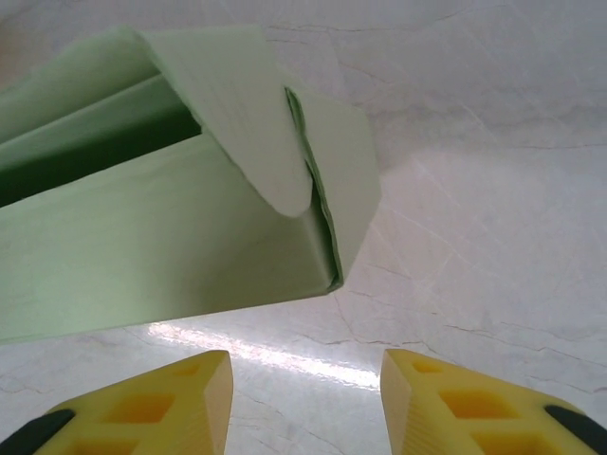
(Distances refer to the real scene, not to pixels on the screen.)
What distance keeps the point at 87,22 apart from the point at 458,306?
251 mm

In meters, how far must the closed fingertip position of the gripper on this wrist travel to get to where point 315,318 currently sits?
0.116

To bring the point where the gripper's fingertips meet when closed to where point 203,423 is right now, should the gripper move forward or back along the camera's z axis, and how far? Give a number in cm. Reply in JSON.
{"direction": "back", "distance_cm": 2.2}

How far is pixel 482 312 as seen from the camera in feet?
0.637

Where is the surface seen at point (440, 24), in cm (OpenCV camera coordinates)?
(6.8, -9.8, 17.7)

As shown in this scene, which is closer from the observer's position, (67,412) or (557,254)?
(67,412)

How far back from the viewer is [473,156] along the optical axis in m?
0.183

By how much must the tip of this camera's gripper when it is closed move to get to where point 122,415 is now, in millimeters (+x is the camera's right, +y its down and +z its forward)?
(-35, 0, -23)

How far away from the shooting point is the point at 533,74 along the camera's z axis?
6.87 inches

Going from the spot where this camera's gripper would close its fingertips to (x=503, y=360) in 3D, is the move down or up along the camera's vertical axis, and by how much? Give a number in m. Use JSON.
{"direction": "down", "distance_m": 0.035}

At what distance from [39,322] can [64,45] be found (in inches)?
6.62

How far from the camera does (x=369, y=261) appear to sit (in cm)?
19.8

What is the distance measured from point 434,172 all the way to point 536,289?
0.262 feet

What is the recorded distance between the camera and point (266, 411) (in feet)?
0.722

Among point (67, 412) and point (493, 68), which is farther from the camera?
point (493, 68)

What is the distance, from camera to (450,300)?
195 millimetres

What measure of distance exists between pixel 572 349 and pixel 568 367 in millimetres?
10

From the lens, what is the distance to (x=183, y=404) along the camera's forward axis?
65 millimetres

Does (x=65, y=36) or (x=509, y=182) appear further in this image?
(x=65, y=36)

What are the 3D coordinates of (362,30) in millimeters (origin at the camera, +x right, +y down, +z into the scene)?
(31, -97, 182)

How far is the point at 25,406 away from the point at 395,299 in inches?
9.84

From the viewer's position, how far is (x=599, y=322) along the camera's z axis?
0.613 feet

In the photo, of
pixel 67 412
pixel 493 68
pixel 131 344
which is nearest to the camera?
pixel 67 412

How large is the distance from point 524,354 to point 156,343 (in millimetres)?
207

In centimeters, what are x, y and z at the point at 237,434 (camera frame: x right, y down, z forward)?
(-3.7, 12.5, 22.5)

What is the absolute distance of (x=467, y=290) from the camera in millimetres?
194

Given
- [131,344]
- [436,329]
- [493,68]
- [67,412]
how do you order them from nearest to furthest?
[67,412] < [493,68] < [436,329] < [131,344]
